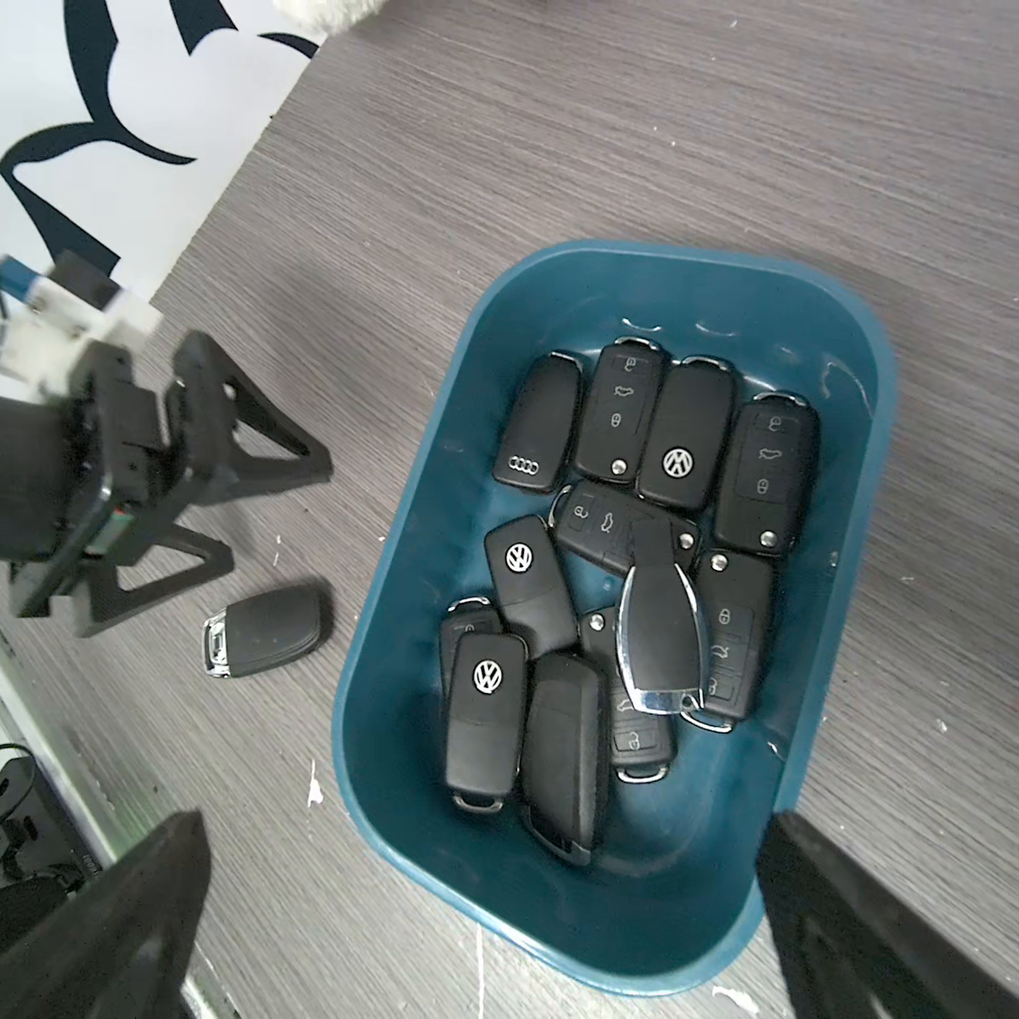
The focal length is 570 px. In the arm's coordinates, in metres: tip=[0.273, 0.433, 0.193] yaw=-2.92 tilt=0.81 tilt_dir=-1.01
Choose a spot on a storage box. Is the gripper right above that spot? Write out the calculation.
Storage box: at (592, 926)
Spot straight below the gripper: (633, 754)
Error right in the image ≈ -0.015 m
Error up in the image ≈ -0.053 m
Image right, in the arm's axes = (cos(yaw), sin(yaw)) = (cos(-2.92), sin(-2.92)) = (-0.976, -0.220)
Image up, in the arm's axes = (-sin(yaw), cos(yaw)) = (0.220, -0.976)
Move = error right · image right + error up · image up = -0.015 · (-0.976, -0.220) + (-0.053) · (0.220, -0.976) = (0.003, 0.055) m
Goal = tip + move = (0.273, 0.433) + (0.003, 0.055) = (0.276, 0.488) m
Length of the move = √(0.003² + 0.055²) = 0.055 m
Lined up (within 0.02 m)? 0.055 ≥ 0.02, so no
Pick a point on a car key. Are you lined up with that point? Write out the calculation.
Car key: at (265, 631)
Spot straight below the gripper: (633, 754)
Error right in the image ≈ -0.197 m
Error up in the image ≈ 0.052 m
Image right, in the arm's axes = (cos(yaw), sin(yaw)) = (cos(-2.92), sin(-2.92)) = (-0.976, -0.220)
Image up, in the arm's axes = (-sin(yaw), cos(yaw)) = (0.220, -0.976)
Move = error right · image right + error up · image up = -0.197 · (-0.976, -0.220) + 0.052 · (0.220, -0.976) = (0.204, -0.007) m
Goal = tip + move = (0.273, 0.433) + (0.204, -0.007) = (0.477, 0.426) m
Length of the move = √(0.204² + (-0.007)²) = 0.204 m
Lined up (within 0.02 m)? 0.204 ≥ 0.02, so no
